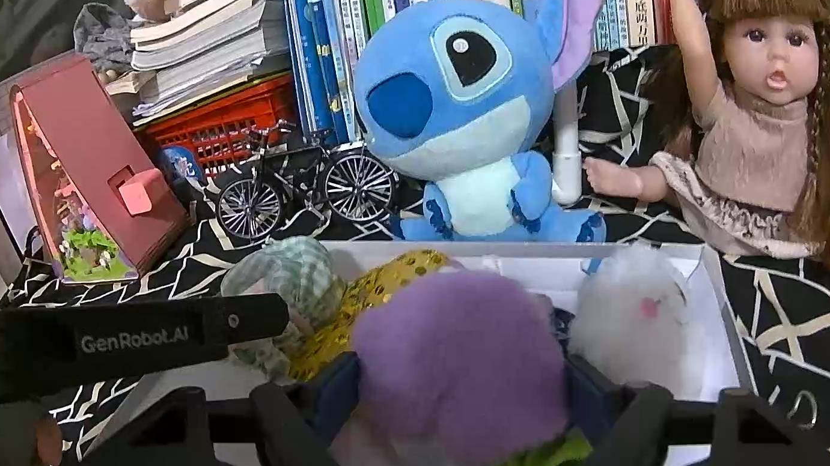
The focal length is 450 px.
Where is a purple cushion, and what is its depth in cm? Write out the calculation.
Pixel: (460, 357)
Edges: (365, 412), (550, 329)
Size in pixels = √((550 − 365)² + (412 − 329)²) = 203 px
Real size ≈ 6.8 cm
Distance = focal length × real size / size in pixels = 450 × 6.8 / 203 = 15.1 cm
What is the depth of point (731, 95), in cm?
25.8
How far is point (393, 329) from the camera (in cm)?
14.9
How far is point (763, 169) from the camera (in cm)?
25.6
